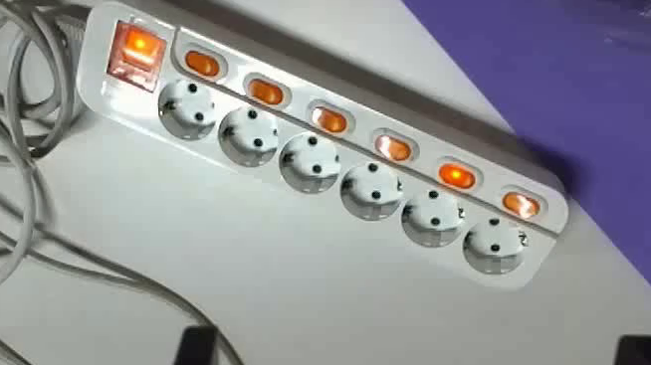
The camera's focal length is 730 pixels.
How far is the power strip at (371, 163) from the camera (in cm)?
44.8
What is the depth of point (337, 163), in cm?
46.7
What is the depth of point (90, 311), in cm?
61.1
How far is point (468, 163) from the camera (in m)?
0.437
